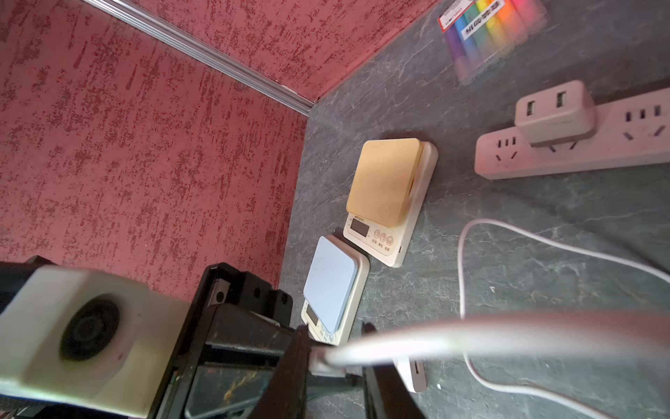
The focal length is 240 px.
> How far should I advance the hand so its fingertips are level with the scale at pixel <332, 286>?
9.9in in the pointing direction.
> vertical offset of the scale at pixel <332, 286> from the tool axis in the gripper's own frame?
You'd move 8.6in down.
